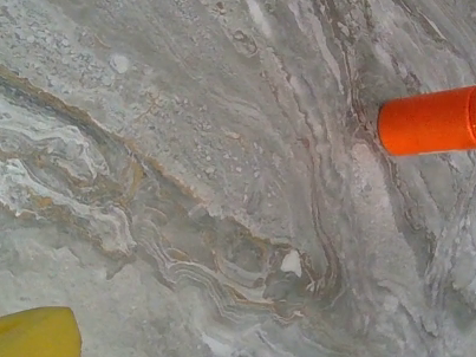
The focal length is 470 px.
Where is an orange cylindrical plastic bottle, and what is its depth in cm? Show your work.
Position in the image: (469, 117)
Edge pixels: (444, 91), (452, 149)
Apparent size = √((452 − 444)² + (149 − 91)²) = 59 px
True size ≈ 4.9 cm
Depth = focal length × true size ÷ apparent size = 470 × 4.9 ÷ 59 = 39.0 cm
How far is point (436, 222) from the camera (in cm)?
49.3
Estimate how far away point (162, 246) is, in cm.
26.7
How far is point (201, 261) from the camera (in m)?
0.285
